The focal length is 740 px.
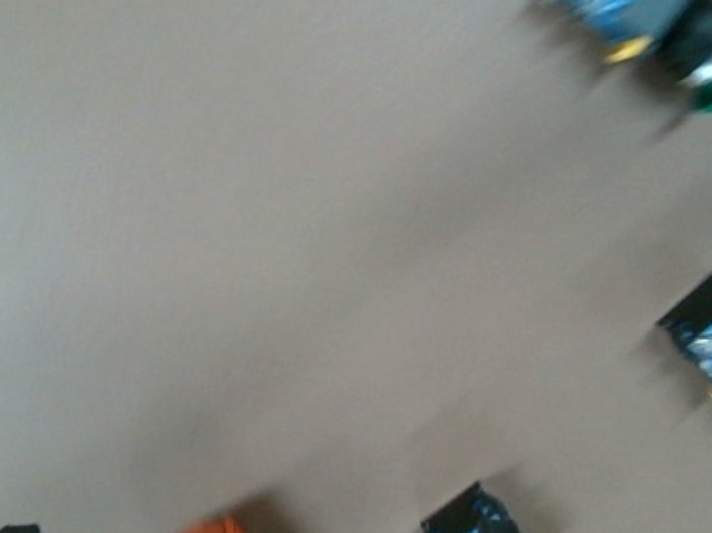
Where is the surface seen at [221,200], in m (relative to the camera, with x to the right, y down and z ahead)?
(-0.052, -0.026, 0.281)

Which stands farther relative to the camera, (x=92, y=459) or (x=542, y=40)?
(x=92, y=459)

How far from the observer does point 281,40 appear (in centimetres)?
27.0

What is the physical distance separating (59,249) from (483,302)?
0.168 meters

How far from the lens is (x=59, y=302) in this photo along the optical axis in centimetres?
28.4

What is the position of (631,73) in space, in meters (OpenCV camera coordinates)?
(0.105, -0.074, 0.286)

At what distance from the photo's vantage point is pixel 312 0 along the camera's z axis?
268mm

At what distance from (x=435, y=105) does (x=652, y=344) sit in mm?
135

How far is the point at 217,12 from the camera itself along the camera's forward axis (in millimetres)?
265

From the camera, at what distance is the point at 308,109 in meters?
0.276

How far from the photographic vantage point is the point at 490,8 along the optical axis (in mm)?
275

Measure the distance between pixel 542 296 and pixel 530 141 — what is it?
0.063m

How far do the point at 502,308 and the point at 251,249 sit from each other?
103mm

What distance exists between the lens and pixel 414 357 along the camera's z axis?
11.90 inches

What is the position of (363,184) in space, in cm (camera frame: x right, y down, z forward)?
(0.3, -3.2, 28.4)

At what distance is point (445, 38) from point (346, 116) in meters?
0.046

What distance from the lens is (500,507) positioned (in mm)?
314

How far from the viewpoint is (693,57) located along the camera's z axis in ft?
0.854

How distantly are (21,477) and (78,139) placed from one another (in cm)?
14.3

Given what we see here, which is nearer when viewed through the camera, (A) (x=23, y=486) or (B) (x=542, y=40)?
(B) (x=542, y=40)
